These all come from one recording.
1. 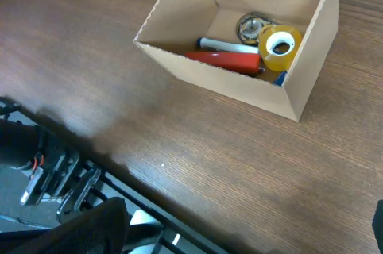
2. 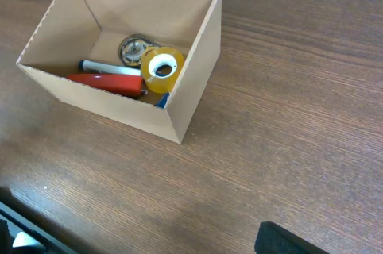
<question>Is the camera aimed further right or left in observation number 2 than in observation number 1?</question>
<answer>Right.</answer>
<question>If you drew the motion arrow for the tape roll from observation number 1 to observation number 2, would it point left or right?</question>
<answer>Left.</answer>
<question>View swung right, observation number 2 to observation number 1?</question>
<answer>No.</answer>
